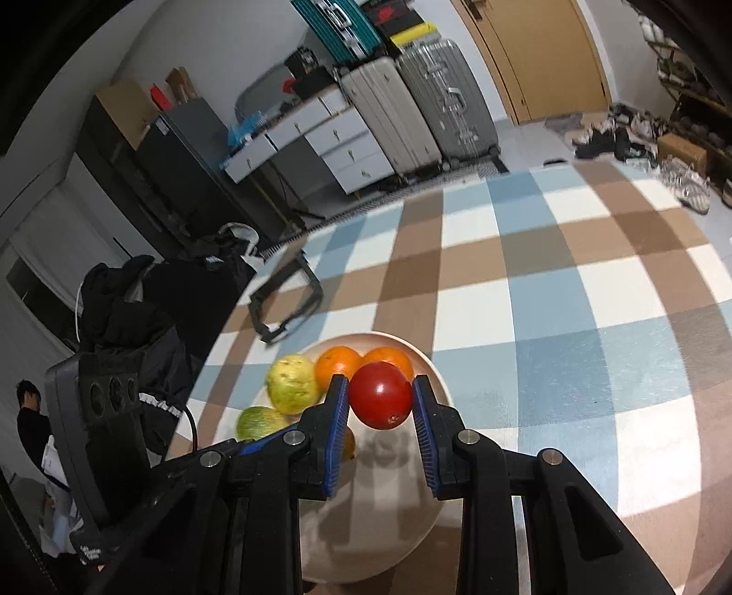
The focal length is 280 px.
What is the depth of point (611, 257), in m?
0.19
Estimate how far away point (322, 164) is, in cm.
229.7
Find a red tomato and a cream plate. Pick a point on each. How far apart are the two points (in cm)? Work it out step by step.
Red tomato: at (379, 393), depth: about 11.9 cm
Cream plate: at (384, 509), depth: about 16.8 cm
Offset across the image: about 10.6 cm
Depth offset = 16.8 - 11.9 = 4.9 cm
Straight-line distance = sqrt(offset across the image^2 + depth offset^2) = sqrt(10.6^2 + 4.9^2) = 11.7 cm
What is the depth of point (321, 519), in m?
0.18
